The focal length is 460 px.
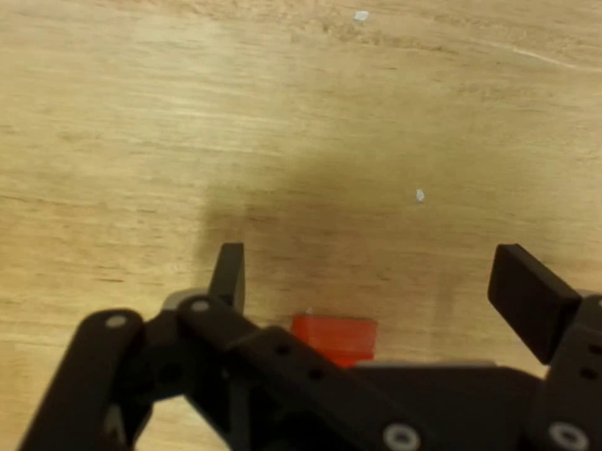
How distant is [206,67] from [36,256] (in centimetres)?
11.3

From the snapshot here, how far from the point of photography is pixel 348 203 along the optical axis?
0.201m

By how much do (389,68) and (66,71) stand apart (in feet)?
0.422

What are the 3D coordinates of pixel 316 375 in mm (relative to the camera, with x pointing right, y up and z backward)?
(3, -28, -84)

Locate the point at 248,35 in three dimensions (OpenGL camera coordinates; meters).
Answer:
(-0.021, 0.074, -0.180)

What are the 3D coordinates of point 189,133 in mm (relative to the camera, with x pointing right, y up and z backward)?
(-46, 38, -190)

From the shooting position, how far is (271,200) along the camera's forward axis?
19.9cm

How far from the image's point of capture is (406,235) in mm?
206

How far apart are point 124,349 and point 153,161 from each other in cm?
11.4

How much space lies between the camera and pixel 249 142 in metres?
0.192

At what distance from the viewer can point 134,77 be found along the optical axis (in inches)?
7.19

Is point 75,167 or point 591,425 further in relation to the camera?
point 75,167

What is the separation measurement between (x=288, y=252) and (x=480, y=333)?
0.329ft

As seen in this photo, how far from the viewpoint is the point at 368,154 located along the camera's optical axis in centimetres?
19.5

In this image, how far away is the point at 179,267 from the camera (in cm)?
20.7

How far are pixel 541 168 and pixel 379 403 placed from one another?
0.533ft

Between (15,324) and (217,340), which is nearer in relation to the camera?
(217,340)

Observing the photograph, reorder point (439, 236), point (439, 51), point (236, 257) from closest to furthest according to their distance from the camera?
point (236, 257)
point (439, 51)
point (439, 236)

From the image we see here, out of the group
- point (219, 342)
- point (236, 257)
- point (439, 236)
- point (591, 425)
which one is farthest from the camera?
point (439, 236)

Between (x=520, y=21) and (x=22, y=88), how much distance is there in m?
0.199

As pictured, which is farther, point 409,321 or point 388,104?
point 409,321

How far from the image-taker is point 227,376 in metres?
0.096

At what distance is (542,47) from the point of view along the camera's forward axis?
185 mm
